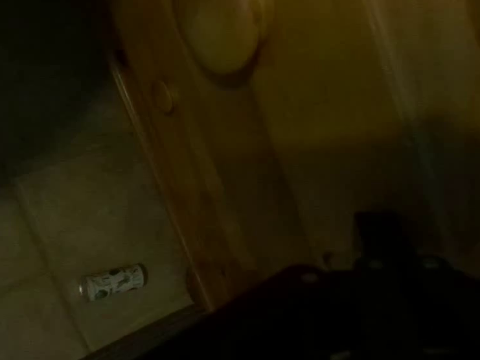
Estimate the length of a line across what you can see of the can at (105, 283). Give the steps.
True size: about 11.1 cm
Edge pixels: (79, 291), (148, 273)
Size in pixels = sqrt((148 - 79)^2 + (291 - 273)^2) = 71 px
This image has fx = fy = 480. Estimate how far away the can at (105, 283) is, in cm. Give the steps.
Distance from the camera = focal length * true size / size in pixels = 480 * 11.1 / 71 = 75.0 cm
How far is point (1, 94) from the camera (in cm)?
71.4
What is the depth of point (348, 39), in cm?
16.0
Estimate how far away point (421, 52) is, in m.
0.152
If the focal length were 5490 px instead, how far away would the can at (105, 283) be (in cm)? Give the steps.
Distance from the camera = focal length * true size / size in pixels = 5490 * 11.1 / 71 = 858.3 cm
